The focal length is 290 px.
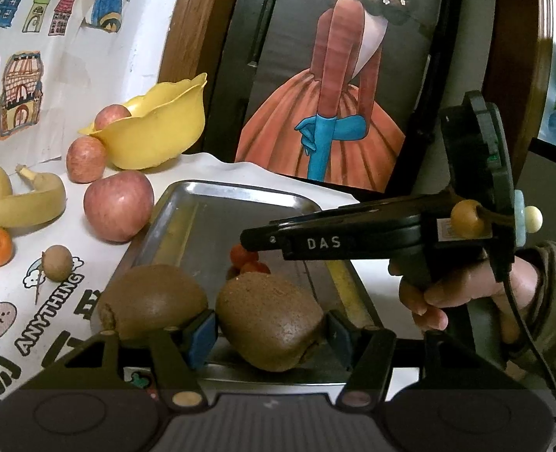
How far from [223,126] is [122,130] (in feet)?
1.562

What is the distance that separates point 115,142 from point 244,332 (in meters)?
0.339

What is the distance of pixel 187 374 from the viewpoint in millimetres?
67

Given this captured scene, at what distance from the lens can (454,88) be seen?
2.880 ft

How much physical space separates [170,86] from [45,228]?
358mm

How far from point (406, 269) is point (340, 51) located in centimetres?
82.4

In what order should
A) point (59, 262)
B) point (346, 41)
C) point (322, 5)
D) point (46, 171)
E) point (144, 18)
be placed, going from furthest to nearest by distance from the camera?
1. point (346, 41)
2. point (322, 5)
3. point (144, 18)
4. point (46, 171)
5. point (59, 262)

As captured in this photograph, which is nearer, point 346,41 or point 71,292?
point 71,292

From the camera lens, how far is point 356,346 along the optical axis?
0.316 feet

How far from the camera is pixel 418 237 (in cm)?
13.3

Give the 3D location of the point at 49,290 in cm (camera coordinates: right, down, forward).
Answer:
(-16.9, 4.4, 15.9)

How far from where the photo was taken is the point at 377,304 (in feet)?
0.837

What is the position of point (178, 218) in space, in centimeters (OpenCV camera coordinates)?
(-10.9, -0.9, 30.6)

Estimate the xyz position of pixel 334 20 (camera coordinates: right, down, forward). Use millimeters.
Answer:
(171, -616, 691)

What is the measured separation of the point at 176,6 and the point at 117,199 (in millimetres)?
476

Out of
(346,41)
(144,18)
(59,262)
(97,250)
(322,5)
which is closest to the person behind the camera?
(59,262)

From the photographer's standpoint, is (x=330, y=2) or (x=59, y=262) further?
(x=330, y=2)

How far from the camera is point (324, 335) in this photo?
135 mm

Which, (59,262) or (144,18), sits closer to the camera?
(59,262)

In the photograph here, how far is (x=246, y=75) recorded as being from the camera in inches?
28.12

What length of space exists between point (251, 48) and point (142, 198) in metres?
0.646

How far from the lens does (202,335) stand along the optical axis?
113 mm

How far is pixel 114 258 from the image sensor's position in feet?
0.711
